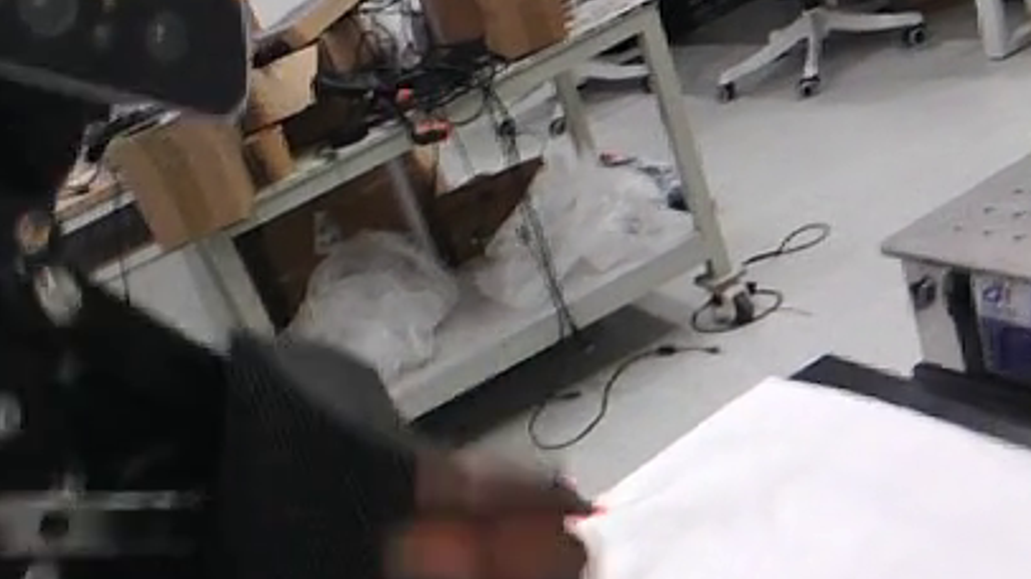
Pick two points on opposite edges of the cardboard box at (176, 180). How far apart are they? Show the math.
True size ≈ 21.6 cm
Edges: (136, 197), (242, 153)
Size in the image = √((242 - 136)² + (197 - 153)²) = 115 px
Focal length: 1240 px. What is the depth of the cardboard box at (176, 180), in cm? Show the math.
Distance from the camera = focal length × true size / size in the image = 1240 × 21.6 / 115 = 232.9 cm
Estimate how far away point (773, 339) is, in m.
2.50
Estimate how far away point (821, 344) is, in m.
2.40
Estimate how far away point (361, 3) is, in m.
2.64
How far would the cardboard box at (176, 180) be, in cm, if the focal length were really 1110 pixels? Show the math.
Distance from the camera = focal length × true size / size in the image = 1110 × 21.6 / 115 = 208.5 cm
